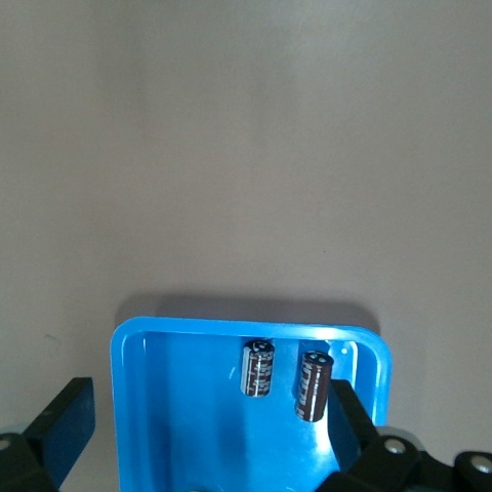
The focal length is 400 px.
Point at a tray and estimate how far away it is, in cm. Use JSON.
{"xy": [152, 410], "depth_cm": 42.2}
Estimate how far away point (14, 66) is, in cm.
36.6
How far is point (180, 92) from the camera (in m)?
0.36
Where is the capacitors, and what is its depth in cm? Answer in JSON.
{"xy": [257, 368], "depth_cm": 37.1}
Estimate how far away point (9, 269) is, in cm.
41.0
